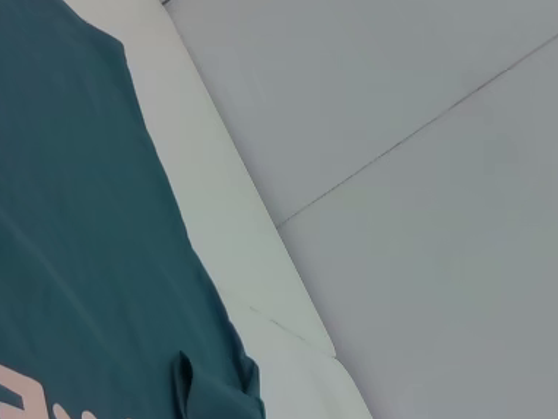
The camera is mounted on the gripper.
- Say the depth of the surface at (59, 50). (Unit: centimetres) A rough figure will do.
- Approx. 70 cm
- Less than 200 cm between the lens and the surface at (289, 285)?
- Yes
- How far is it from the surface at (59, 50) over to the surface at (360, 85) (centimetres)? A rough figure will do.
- Approx. 46 cm
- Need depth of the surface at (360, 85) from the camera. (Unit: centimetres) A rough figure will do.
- Approx. 108 cm
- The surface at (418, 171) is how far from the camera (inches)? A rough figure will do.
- Approx. 40 in
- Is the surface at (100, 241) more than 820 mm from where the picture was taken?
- No
